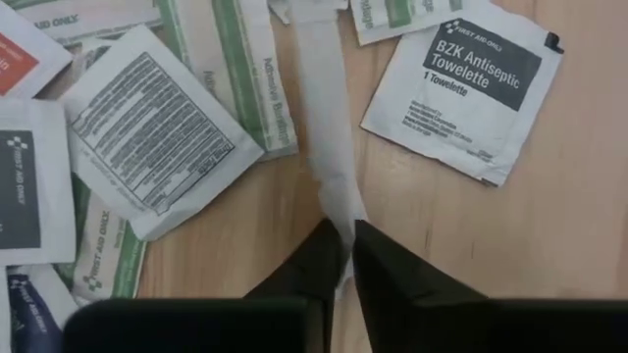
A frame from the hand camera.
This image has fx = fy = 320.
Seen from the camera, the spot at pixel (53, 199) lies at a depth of 9.3 cm.
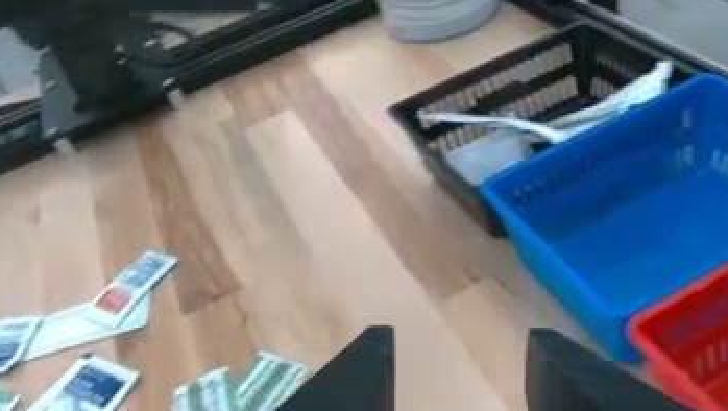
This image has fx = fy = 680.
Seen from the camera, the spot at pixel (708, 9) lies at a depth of 225.1 cm.
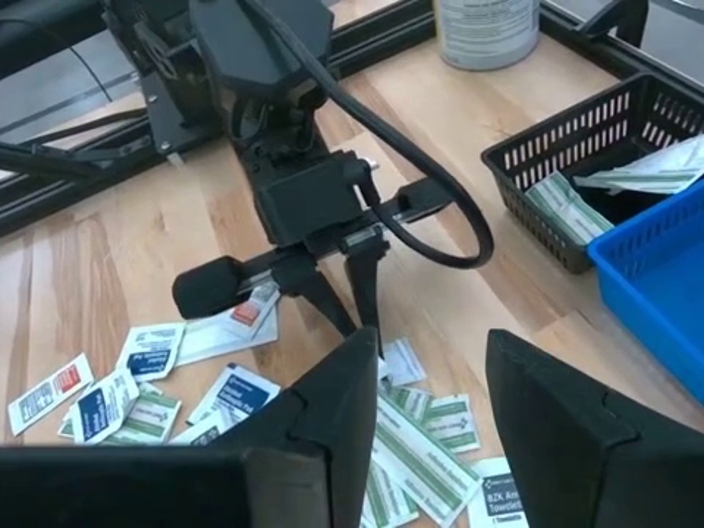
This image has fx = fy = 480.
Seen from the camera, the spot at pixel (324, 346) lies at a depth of 34.4 cm.
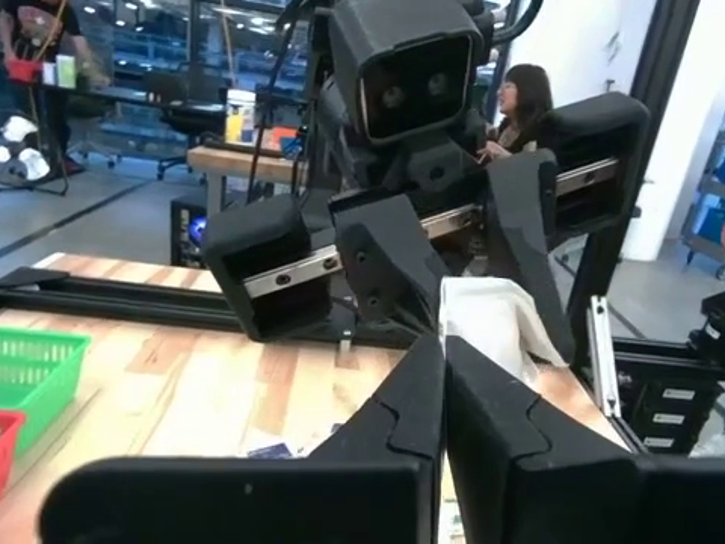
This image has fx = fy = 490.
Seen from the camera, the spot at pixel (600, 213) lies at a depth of 22.8 cm.
